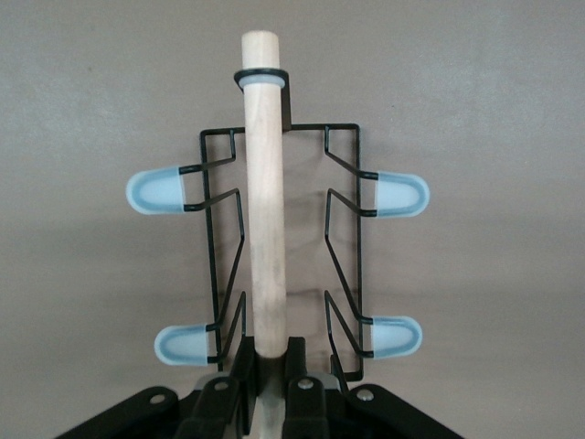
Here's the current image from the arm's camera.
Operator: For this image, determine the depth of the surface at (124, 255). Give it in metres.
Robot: 0.313 m
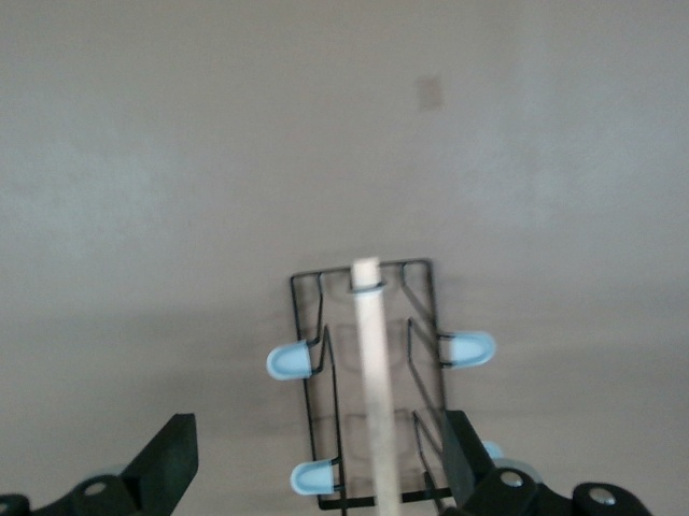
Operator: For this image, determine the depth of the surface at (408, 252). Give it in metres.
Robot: 0.388 m
